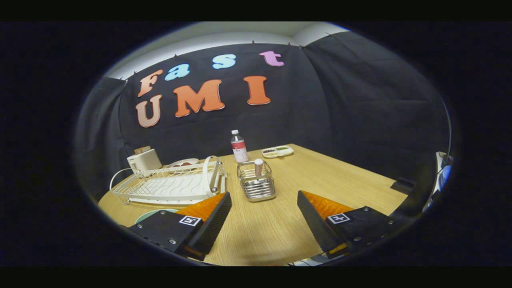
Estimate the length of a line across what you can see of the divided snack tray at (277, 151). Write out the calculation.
True size ≈ 16.3 cm
Edges: (262, 154), (293, 149)
Size in pixels = √((293 − 262)² + (154 − 149)²) = 31 px
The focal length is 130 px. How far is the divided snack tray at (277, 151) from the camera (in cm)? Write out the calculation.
Depth = focal length × true size ÷ size in pixels = 130 × 16.3 ÷ 31 = 68.4 cm
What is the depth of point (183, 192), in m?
0.376
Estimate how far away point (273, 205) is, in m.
0.290
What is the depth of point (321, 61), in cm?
68.9
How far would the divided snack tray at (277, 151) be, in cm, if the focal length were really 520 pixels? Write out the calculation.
Depth = focal length × true size ÷ size in pixels = 520 × 16.3 ÷ 31 = 273.4 cm
